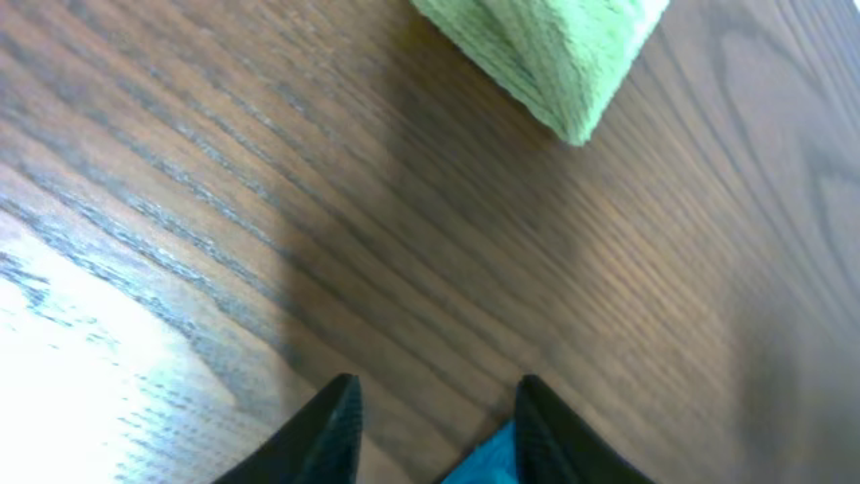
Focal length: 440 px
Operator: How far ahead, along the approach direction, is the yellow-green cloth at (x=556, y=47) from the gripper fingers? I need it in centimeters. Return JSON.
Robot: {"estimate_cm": 8.1}
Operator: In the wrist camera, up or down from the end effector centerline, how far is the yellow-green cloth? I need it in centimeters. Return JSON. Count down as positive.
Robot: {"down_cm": -6.7}
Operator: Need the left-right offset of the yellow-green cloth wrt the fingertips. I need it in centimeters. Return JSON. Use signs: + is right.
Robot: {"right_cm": 4.0}
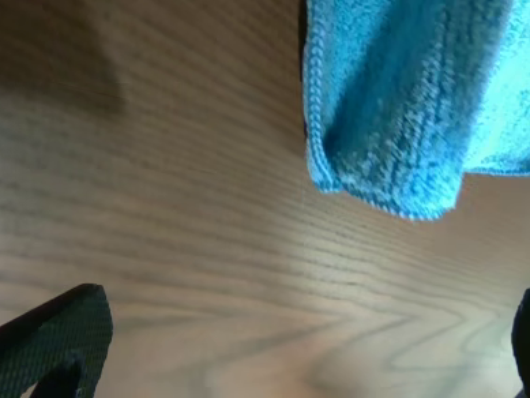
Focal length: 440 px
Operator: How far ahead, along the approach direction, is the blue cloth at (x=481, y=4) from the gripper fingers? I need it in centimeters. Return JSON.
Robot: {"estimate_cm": 5.2}
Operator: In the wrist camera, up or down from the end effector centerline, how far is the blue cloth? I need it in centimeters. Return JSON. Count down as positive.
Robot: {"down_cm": -5.6}
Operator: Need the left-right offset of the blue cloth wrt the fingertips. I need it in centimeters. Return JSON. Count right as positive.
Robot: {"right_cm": 4.7}
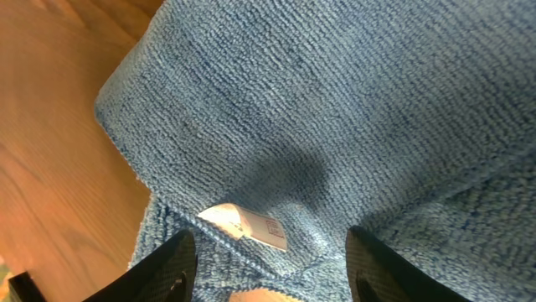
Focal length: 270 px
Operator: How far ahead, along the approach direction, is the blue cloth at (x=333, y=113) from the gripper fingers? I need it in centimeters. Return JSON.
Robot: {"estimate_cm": 2.6}
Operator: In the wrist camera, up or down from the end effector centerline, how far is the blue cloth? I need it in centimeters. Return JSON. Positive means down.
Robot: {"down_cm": -4.1}
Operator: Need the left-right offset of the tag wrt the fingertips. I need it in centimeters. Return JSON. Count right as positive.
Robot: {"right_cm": -1.0}
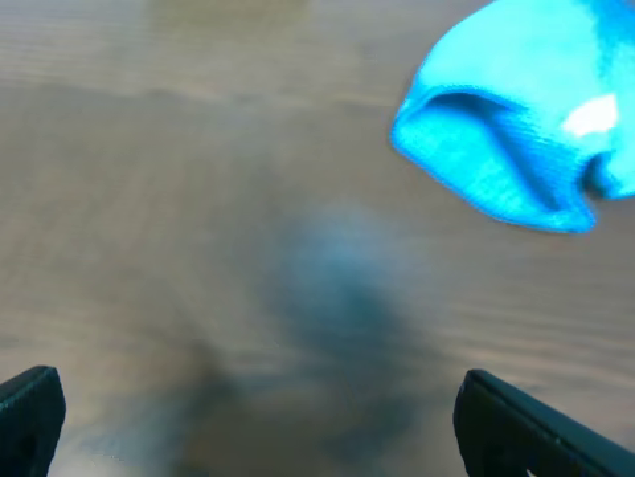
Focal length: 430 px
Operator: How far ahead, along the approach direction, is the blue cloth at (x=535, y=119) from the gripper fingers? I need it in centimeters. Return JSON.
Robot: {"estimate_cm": 18.6}
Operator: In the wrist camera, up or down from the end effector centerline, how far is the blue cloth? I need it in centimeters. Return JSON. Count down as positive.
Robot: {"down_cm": -2.5}
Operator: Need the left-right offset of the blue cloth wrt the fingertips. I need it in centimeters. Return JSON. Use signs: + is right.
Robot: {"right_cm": 16.5}
